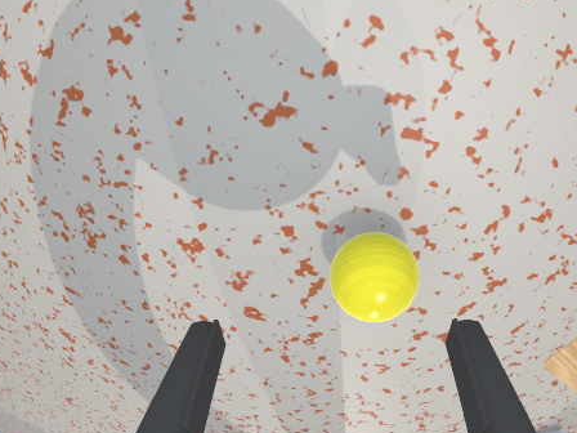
> Q: distance between the point at (463, 88) and the ball near (374, 277) (inches)?
3.3 inches
> Give me the depth of the point at (399, 223). Measure in inches.
6.4 inches
> Measure how much further back the point at (97, 272) is relative to the point at (28, 68). Measure in inches.
2.6 inches
> Compute the depth of the ball near (374, 277) in camera coordinates. Measure in inches.
5.4 inches
> What's farther from the viewpoint: the point at (50, 209) or the point at (511, 164)?
the point at (50, 209)
> How far is the point at (90, 232) from me, looking through this camera (inches)?
7.5 inches
> Quick one: depth of the point at (463, 88) (inches)?
5.0 inches
> Could you tell me how far apart the point at (90, 232) and the point at (97, 272) really are (inches)?
1.2 inches
